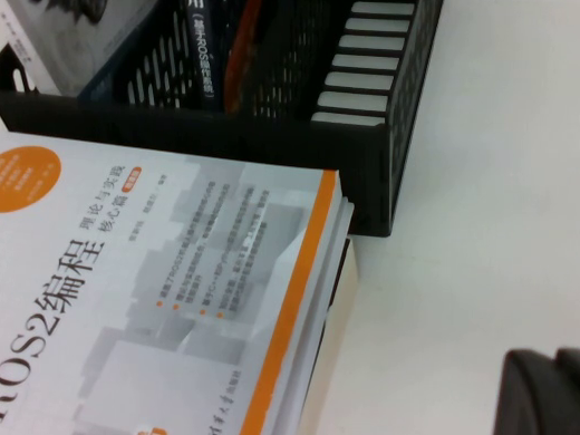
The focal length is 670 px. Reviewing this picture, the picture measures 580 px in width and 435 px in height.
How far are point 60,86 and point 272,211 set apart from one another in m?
0.189

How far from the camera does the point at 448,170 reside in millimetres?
455

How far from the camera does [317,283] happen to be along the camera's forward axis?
13.32 inches

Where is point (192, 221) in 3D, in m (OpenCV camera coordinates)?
(-0.051, 0.002, 0.352)

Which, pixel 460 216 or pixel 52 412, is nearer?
pixel 52 412

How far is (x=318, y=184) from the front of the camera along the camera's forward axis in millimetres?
356

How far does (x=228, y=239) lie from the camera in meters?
0.342

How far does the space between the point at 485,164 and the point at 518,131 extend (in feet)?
0.129

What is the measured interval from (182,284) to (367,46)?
0.987ft

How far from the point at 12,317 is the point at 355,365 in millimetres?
179

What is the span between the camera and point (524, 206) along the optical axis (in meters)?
0.429

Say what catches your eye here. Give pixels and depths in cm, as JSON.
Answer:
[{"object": "stand", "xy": [203, 125], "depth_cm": 38.2}, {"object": "table", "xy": [460, 269], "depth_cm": 40.5}]

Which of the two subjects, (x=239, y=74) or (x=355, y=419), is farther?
(x=239, y=74)

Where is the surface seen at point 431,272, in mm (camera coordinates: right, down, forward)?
(84, 33, 406)

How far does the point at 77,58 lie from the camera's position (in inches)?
17.94

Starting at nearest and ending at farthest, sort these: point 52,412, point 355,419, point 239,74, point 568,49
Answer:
point 52,412 < point 355,419 < point 239,74 < point 568,49

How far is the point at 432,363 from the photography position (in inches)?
14.53

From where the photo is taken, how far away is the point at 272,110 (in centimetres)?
44.1
